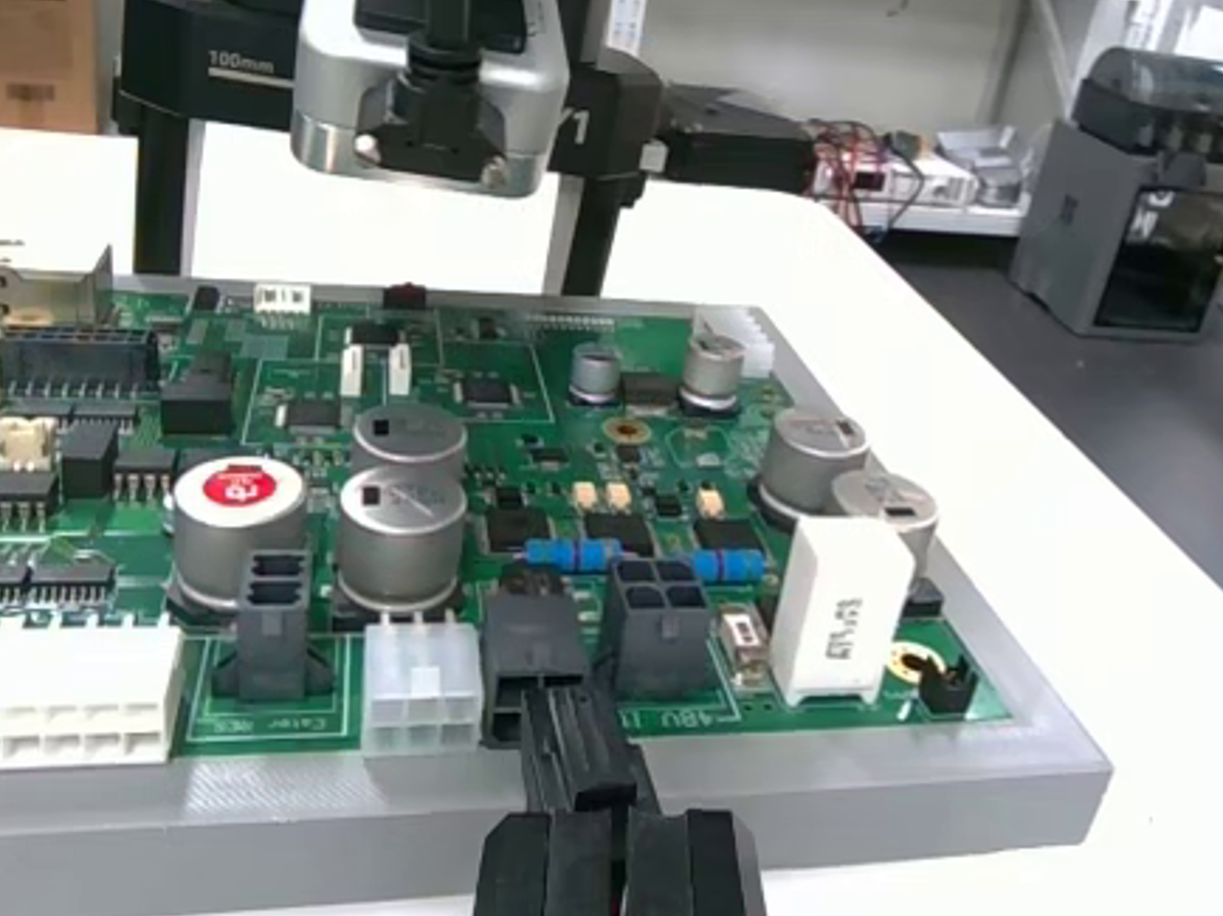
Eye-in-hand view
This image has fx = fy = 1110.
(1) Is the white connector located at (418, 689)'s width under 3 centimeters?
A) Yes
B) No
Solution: A
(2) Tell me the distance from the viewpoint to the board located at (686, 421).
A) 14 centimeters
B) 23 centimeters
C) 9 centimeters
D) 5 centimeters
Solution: B
